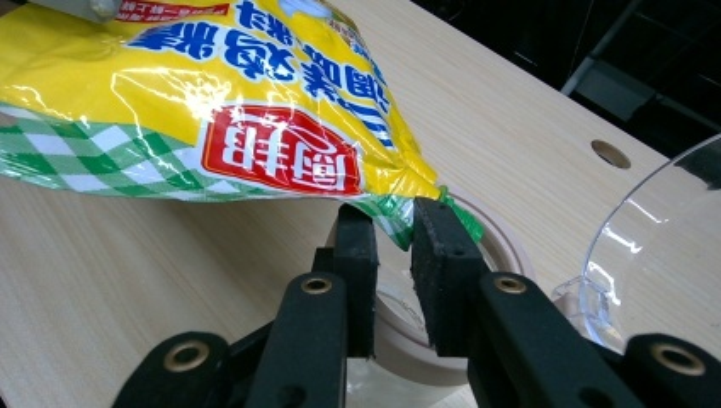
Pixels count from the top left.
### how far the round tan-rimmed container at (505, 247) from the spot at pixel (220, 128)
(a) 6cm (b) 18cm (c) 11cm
(c)

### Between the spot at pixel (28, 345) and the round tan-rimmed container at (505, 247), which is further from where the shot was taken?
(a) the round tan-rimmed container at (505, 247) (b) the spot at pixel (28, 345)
(b)

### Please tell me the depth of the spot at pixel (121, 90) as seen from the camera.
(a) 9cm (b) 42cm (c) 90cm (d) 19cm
(a)

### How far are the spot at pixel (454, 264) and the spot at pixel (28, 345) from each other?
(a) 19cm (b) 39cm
(a)

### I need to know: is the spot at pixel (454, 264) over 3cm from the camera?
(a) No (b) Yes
(b)

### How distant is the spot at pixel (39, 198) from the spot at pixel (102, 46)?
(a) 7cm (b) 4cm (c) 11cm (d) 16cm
(d)

